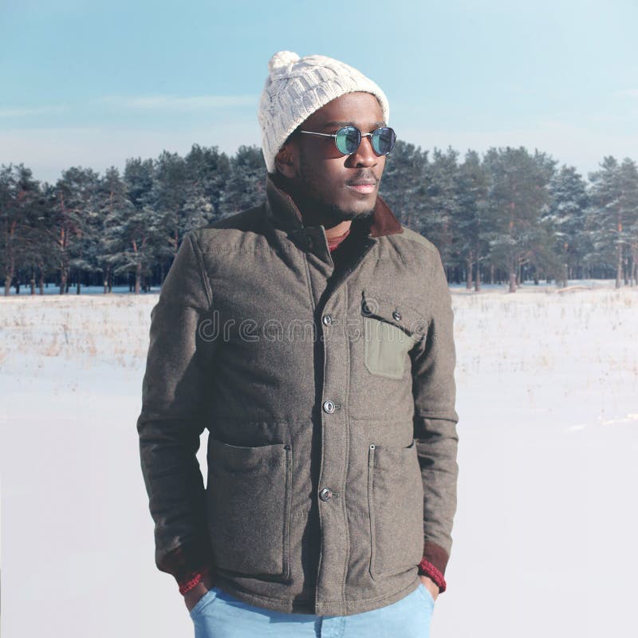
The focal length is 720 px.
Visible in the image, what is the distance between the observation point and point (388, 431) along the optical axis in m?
2.16

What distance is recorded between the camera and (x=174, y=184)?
182 feet

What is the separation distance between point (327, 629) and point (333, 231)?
3.93ft

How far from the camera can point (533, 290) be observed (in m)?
55.0

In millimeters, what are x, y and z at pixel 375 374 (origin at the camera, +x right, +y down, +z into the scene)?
(170, 167, 2158)

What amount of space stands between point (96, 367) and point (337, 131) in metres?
11.8

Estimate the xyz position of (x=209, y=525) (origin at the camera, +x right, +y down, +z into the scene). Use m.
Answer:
(-0.33, 0.63, 2.18)

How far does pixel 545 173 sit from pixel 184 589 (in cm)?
6797

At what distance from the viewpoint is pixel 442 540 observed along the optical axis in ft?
7.69

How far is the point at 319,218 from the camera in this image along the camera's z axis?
2260 mm

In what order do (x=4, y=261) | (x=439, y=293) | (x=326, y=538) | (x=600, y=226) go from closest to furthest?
(x=326, y=538)
(x=439, y=293)
(x=4, y=261)
(x=600, y=226)

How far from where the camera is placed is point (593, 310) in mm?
25266

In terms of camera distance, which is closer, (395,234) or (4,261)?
(395,234)

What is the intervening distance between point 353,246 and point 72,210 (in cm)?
6180

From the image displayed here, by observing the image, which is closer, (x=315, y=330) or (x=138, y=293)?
(x=315, y=330)

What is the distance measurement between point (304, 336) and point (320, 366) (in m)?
0.10

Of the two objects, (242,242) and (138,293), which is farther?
(138,293)

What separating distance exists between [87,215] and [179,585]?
62.8 m

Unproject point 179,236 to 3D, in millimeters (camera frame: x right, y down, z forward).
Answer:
(-10831, -6424, 55656)

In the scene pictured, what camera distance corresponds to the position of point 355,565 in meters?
2.08

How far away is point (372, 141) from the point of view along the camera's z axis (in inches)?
86.5

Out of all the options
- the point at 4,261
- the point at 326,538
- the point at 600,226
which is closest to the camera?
the point at 326,538

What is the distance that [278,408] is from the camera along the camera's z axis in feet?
6.81
